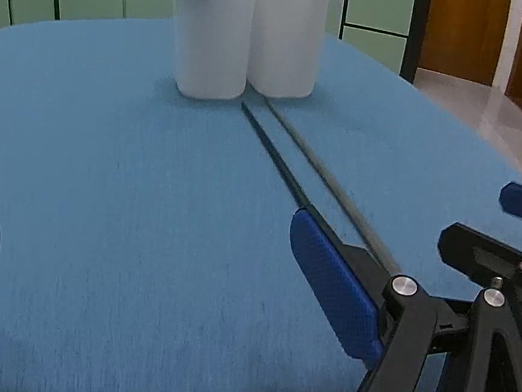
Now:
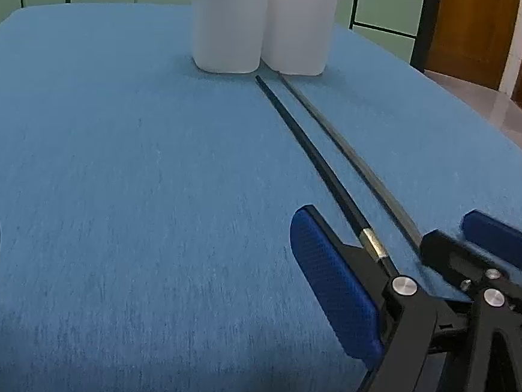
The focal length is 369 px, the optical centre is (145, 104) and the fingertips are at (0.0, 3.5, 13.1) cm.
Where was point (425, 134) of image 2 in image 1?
[414, 158]
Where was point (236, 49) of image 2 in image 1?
[220, 74]
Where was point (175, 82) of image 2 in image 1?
[159, 109]
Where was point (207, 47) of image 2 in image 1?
[191, 73]
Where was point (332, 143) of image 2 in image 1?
[316, 176]
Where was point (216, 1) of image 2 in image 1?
[199, 26]
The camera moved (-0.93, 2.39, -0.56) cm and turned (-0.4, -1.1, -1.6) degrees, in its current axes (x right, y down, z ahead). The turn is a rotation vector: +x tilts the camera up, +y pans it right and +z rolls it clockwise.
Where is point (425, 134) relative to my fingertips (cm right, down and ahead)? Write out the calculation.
In image 1: (414, 158)
Lens distortion: too large to triangulate
Estimated depth ≈ 24.8 cm
Right of the camera ≈ 24.0 cm
Down from the camera ≈ 2.6 cm
Offset = (right, down, depth) - fingertips = (24.0, 2.6, 24.8) - (0.0, 3.5, 13.1) = (24.0, -0.9, 11.7) cm
Between the fingers? no
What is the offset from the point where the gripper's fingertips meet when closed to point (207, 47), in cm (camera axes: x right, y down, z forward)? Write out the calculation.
In image 1: (191, 73)
Lens distortion: small
Without the rotation = (191, 73) rotated by (0.4, 1.1, 1.6) degrees = (199, 72)
Shift in y = 72 - 47 = 25 px
Pixels from centre = 72 - 104 = -32 px
Depth = (focal length * move down - pixels from centre * move ahead) / shift = (369 * 2.39 - (-32) * (-0.56)) / 25 = (881.91 - 17.92) / 25 = 863.99 / 25 = 34.6 cm
Right of the camera ≈ 6.0 cm
Down from the camera ≈ -5.5 cm
Offset = (right, down, depth) - fingertips = (6.0, -5.5, 34.6) - (0.0, 3.5, 13.1) = (6.0, -9.0, 21.5) cm
Between the fingers? no
